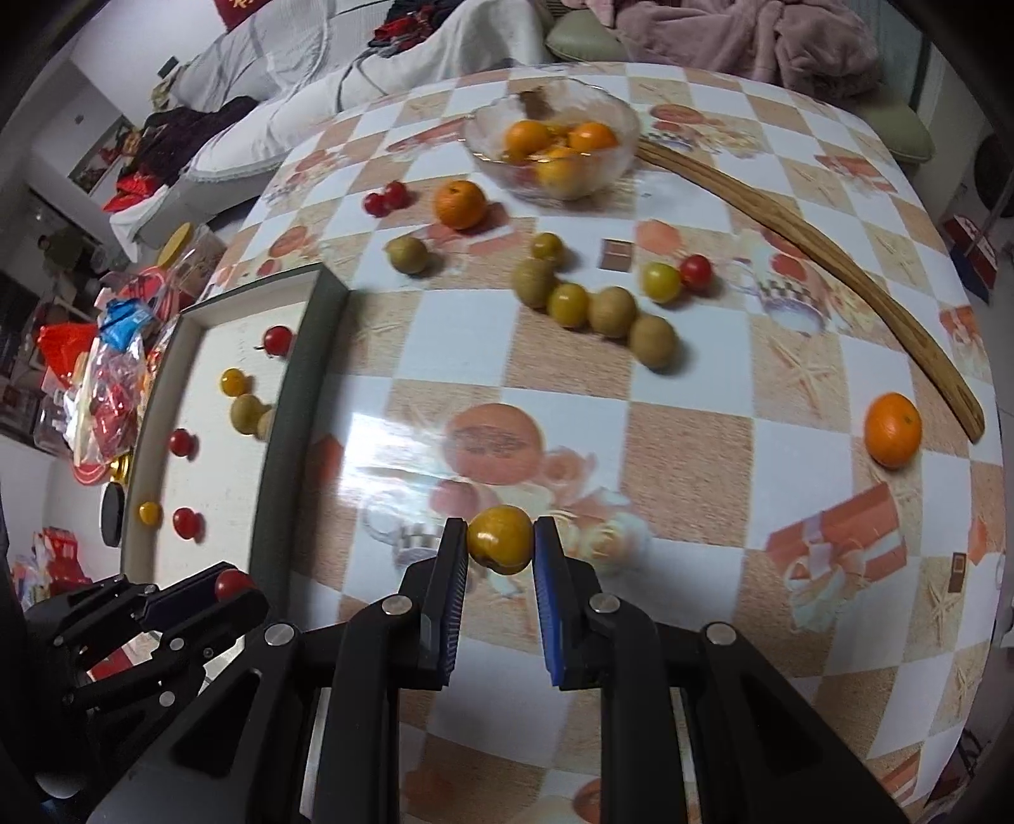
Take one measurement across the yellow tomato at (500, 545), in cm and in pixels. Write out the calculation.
True span ≈ 2.1 cm
Opposite edges: (500, 505), (500, 574)
Span in the image = 574 − 505 = 69 px
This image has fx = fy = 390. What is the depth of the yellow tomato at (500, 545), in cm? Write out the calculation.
Depth = focal length × true span / span in the image = 390 × 2.1 / 69 = 11.9 cm
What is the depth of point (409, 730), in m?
0.158
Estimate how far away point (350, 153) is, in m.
0.339
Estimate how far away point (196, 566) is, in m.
0.221
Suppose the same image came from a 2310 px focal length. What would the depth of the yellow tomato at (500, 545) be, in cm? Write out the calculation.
Depth = focal length × true span / span in the image = 2310 × 2.1 / 69 = 70.3 cm
